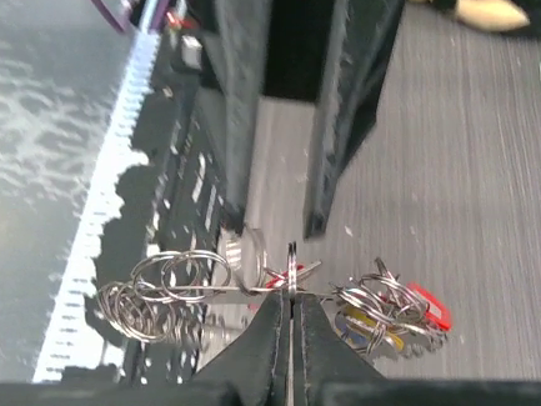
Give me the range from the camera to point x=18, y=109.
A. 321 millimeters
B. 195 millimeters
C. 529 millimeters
C. 529 millimeters
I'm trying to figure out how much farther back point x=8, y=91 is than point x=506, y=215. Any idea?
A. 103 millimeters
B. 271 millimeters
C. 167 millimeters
A. 103 millimeters
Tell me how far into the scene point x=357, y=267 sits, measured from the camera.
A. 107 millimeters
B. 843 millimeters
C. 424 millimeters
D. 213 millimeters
C. 424 millimeters
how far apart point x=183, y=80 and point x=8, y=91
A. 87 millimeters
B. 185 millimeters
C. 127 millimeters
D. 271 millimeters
B. 185 millimeters
